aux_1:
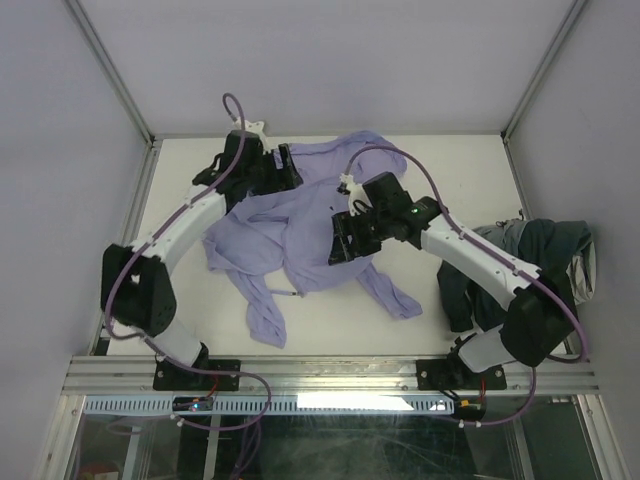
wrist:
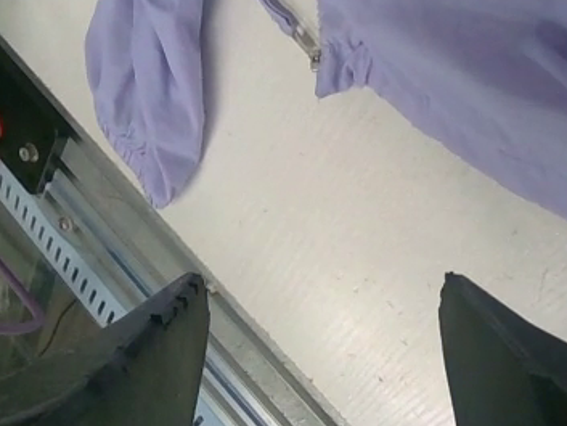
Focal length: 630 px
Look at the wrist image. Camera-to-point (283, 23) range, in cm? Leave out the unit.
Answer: 30.5
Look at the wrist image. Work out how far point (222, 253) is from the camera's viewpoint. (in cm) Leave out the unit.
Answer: 37.8
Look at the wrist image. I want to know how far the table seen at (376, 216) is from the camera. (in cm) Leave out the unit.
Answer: 30.8
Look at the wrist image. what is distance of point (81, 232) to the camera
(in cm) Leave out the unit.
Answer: 45.8
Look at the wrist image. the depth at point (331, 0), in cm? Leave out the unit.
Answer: 23.4
